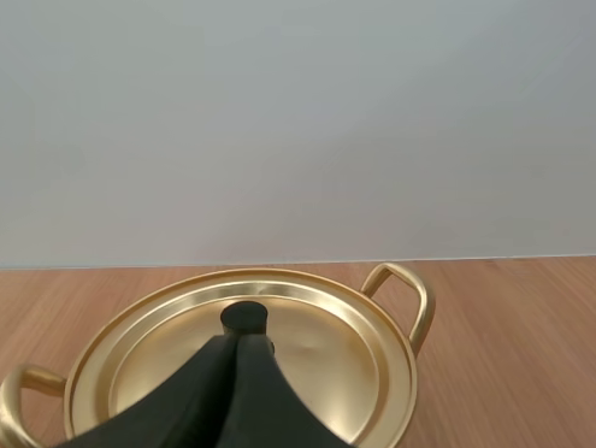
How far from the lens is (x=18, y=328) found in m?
0.367

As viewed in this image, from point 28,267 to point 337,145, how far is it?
0.321 meters

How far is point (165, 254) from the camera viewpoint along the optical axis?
447 millimetres

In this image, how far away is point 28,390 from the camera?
30.6 cm

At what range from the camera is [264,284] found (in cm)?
29.5

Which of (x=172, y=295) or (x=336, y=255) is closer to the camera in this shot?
(x=172, y=295)

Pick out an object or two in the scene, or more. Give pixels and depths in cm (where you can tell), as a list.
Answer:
- knob [246,312]
- lid [329,359]: 23.6 cm

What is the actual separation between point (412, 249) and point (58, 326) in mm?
318

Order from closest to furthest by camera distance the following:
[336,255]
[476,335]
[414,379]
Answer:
[414,379] < [476,335] < [336,255]

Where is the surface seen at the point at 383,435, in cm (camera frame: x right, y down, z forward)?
(3.5, 8.7, 19.1)

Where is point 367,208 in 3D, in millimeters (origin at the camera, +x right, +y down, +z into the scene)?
(63, -14, 430)

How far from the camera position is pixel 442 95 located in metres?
0.384

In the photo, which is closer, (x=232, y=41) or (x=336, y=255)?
(x=232, y=41)

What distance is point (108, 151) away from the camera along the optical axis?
396 millimetres

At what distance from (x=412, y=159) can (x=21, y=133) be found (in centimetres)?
33.1

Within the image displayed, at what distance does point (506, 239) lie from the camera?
45.1 centimetres

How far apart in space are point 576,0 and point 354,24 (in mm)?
166

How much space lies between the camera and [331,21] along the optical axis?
354 mm
